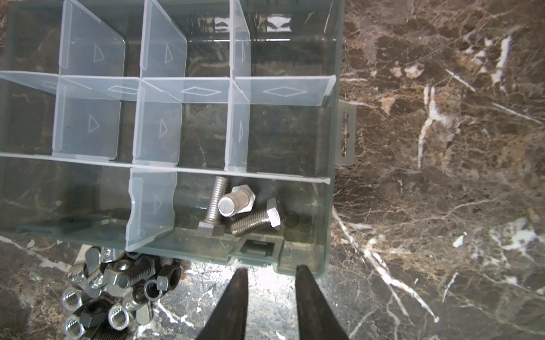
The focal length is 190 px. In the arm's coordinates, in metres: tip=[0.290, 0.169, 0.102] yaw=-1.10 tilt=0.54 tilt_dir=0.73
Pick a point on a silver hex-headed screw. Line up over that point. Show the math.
Silver hex-headed screw: at (267, 217)
Spot straight below the gripper: (284, 230)
Offset right in the image ~ -0.012 m
Offset up in the image ~ 0.015 m
Image right, in the arm's axes = (cos(yaw), sin(yaw)) = (cos(-1.10), sin(-1.10)) = (0.454, -0.891)
Image up, in the arm's axes = (-sin(yaw), cos(yaw)) = (0.891, 0.454)
Move = offset right * image right + offset up * image up = -0.012 * (0.454, -0.891) + 0.015 * (0.891, 0.454) = (0.008, 0.018) m
New position = tip + move = (0.290, 0.169) + (0.008, 0.018) = (0.298, 0.187) m
Length of the move = sqrt(0.008**2 + 0.018**2) = 0.01970 m
Lined up before moving (within 0.02 m)? 0.01970 < 0.02, so yes
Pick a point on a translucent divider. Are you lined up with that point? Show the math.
Translucent divider: at (91, 54)
Spot straight below the gripper: (284, 230)
Offset right in the image ~ -0.172 m
Offset up in the image ~ 0.153 m
Image right, in the arm's axes = (cos(yaw), sin(yaw)) = (cos(-1.10), sin(-1.10)) = (0.454, -0.891)
Image up, in the arm's axes = (-sin(yaw), cos(yaw)) = (0.891, 0.454)
Move = offset right * image right + offset up * image up = -0.172 * (0.454, -0.891) + 0.153 * (0.891, 0.454) = (0.058, 0.223) m
New position = tip + move = (0.290, 0.169) + (0.058, 0.223) = (0.348, 0.392) m
Length of the move = sqrt(0.058**2 + 0.223**2) = 0.230 m
Lined up (within 0.02 m)? 0.230 >= 0.02, so no
